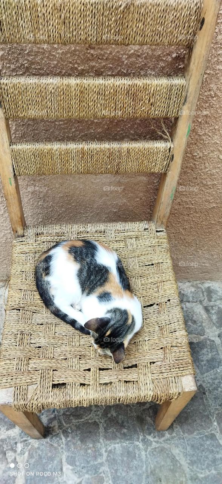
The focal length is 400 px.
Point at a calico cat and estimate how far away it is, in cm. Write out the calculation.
Location: (90, 293)
Endpoints: (53, 246), (128, 342)
Size in pixels = √((128 − 53)² + (342 − 246)²) = 122 px
Real size ≈ 25.0 cm
Distance = focal length × real size / size in pixels = 400 × 25.0 / 122 = 82.0 cm
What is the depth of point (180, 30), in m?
0.65
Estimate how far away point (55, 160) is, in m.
0.81
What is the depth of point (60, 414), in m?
1.00
